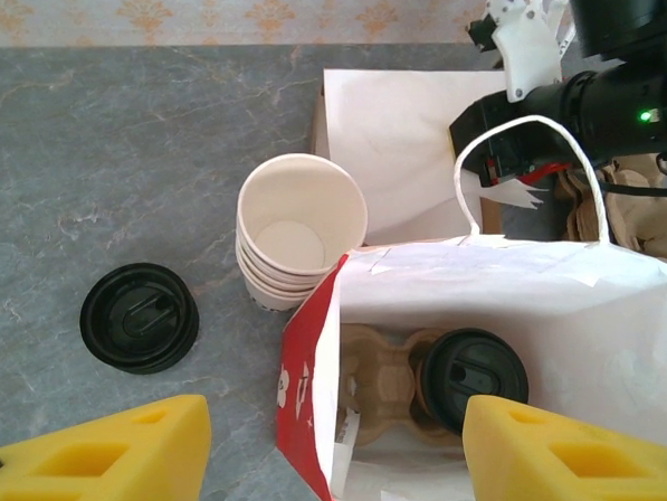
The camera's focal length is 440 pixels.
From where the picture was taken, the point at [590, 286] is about 11.1in away.
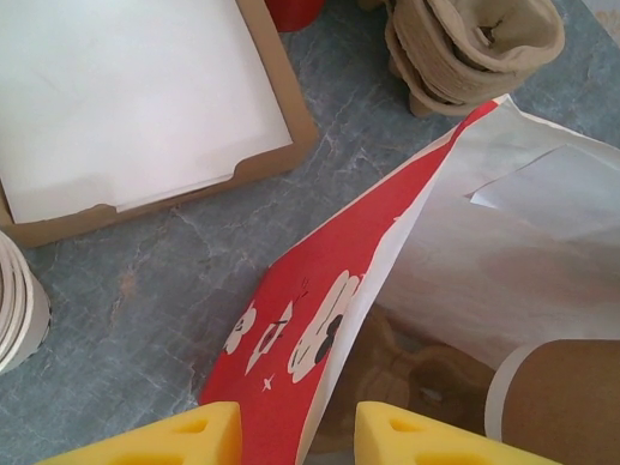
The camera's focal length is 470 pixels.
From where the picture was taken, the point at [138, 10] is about 13.8in away.
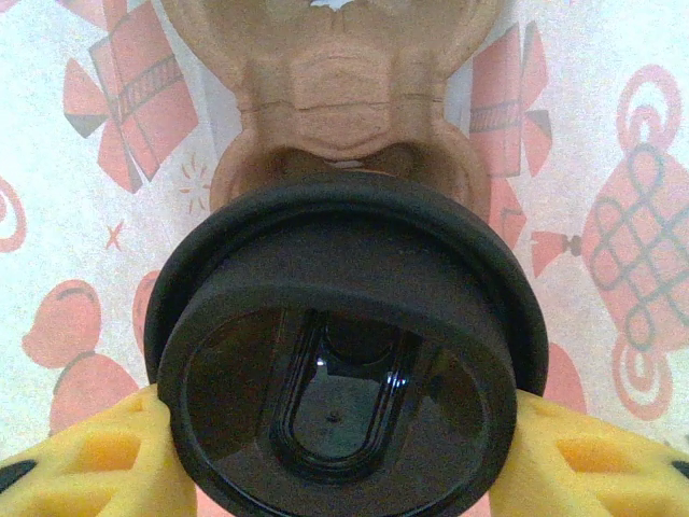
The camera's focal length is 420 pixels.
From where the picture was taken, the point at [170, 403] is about 2.9in away.
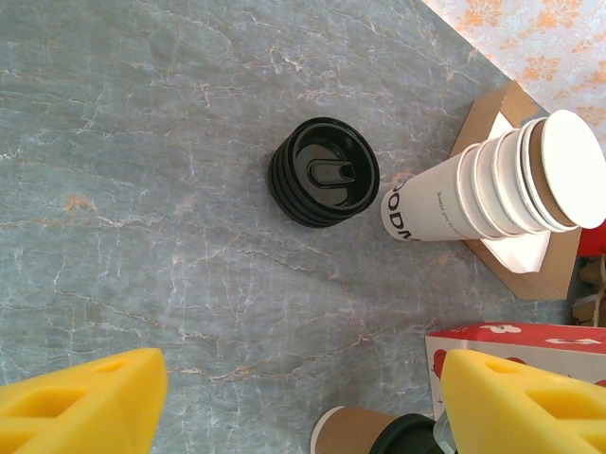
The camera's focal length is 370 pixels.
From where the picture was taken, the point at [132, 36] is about 12.0in away.
